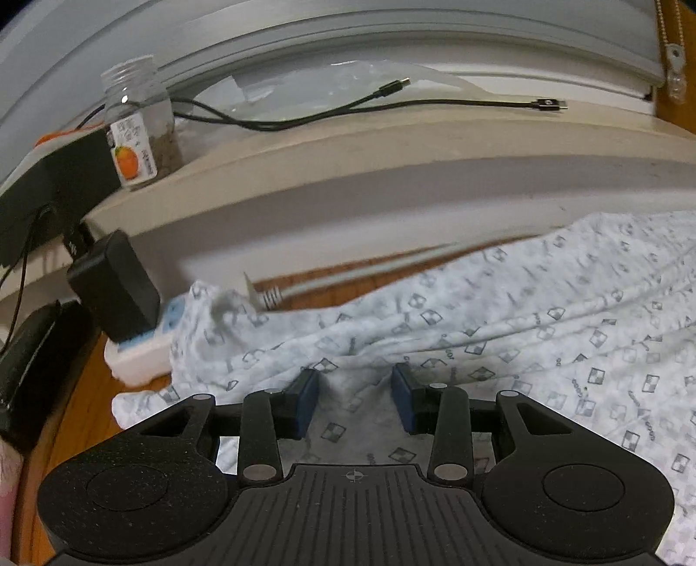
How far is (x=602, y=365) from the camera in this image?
143 millimetres

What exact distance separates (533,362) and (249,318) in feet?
0.535

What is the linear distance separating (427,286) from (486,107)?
141mm

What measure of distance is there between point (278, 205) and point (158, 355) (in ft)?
0.451

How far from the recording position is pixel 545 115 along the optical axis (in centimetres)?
17.4

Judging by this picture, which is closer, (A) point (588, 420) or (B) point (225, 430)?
(B) point (225, 430)

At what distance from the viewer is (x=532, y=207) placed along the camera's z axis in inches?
9.91

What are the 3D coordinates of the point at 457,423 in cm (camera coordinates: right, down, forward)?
(2.7, 3.4, 8.0)

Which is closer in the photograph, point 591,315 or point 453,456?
point 453,456

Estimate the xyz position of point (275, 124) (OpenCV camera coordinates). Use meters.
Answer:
(-0.058, -0.125, 0.208)

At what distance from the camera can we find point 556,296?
0.189m

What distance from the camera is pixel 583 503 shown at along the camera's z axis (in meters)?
0.041

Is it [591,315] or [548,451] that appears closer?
[548,451]

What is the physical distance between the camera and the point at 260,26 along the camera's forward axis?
0.197 metres

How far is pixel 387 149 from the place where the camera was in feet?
0.575

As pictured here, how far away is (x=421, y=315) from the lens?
0.191 meters

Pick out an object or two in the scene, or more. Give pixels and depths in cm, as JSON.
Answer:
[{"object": "white power strip", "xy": [135, 353], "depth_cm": 18.1}, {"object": "black adapter", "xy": [113, 292], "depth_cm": 16.5}, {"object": "orange-fruit label", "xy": [137, 126], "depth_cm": 14.8}]

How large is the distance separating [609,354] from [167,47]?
0.413 metres
